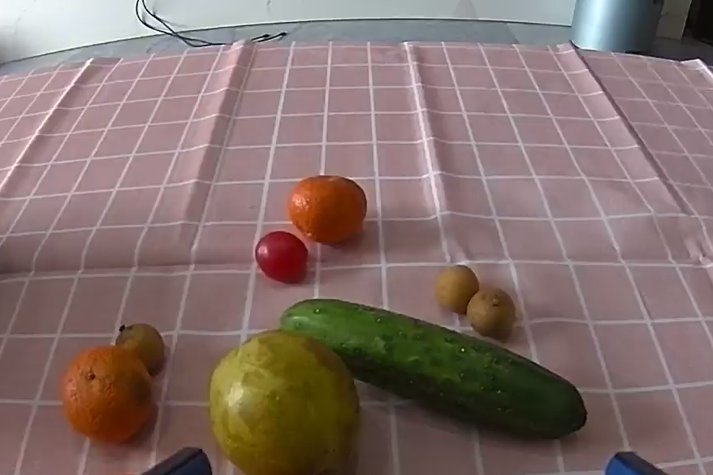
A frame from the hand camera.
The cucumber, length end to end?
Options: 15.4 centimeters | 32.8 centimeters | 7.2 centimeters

15.4 centimeters

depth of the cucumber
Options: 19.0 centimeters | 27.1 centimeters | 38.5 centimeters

27.1 centimeters

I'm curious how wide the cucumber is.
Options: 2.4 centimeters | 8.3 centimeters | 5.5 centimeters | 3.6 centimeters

3.6 centimeters

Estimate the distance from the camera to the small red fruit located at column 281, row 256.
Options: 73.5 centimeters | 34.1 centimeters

34.1 centimeters

